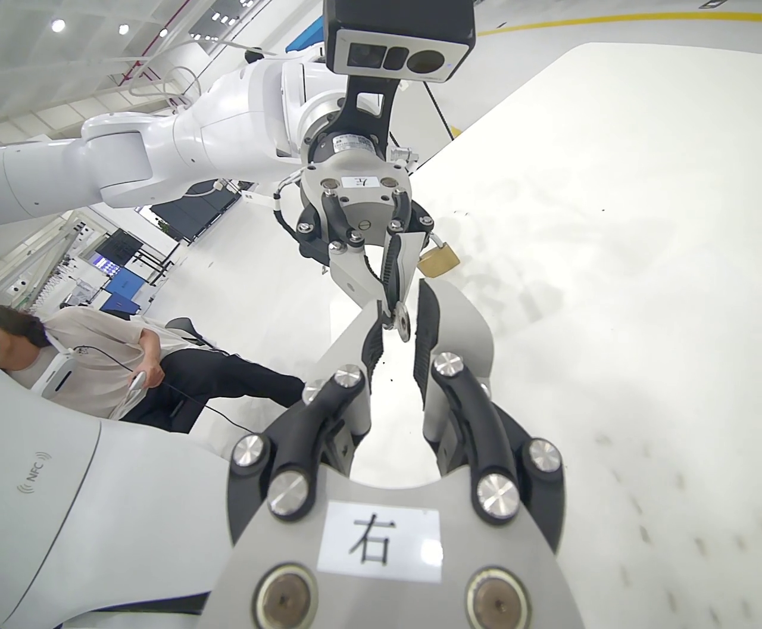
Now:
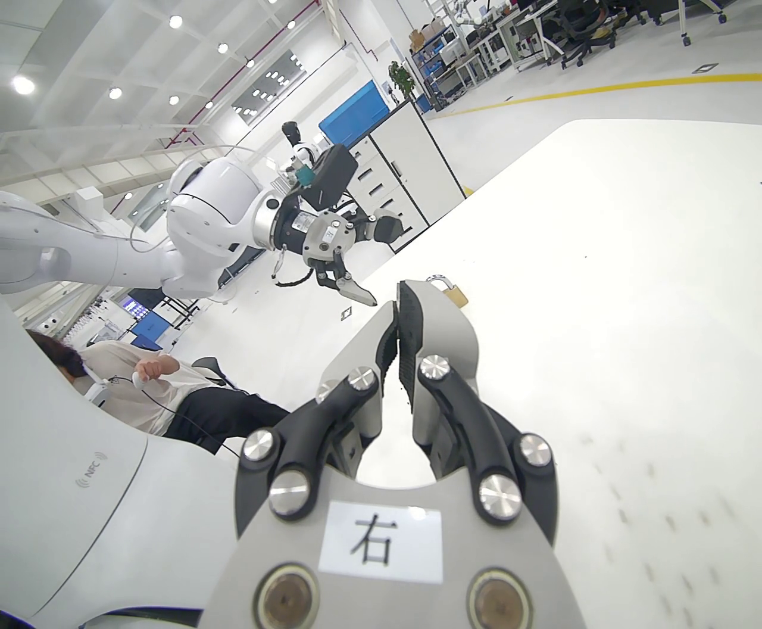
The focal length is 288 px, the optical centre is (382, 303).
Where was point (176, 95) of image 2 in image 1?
[126, 23]
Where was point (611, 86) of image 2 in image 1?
[613, 16]
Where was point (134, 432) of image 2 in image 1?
[85, 419]
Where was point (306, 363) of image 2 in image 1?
[289, 319]
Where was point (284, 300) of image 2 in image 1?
[264, 252]
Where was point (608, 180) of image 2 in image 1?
[631, 115]
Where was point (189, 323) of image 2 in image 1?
[164, 278]
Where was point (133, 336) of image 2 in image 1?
[107, 294]
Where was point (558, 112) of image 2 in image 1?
[556, 42]
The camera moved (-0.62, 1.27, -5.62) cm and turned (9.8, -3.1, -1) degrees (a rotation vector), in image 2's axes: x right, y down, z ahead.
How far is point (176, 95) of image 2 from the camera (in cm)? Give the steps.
Match in image 1: (126, 23)
Lens distortion: too large to triangulate
Depth by eye ≈ 460.6 cm
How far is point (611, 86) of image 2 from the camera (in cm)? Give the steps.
Match in image 1: (613, 16)
Lens distortion: too large to triangulate
Depth by eye ≈ 211.6 cm
